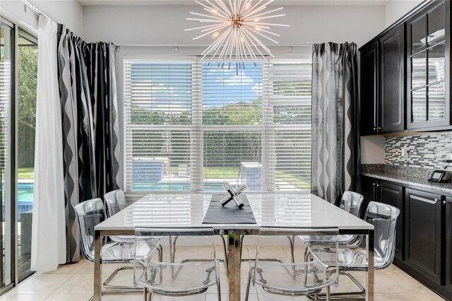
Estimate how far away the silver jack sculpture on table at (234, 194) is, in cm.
266.0
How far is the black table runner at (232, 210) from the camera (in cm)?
234.0
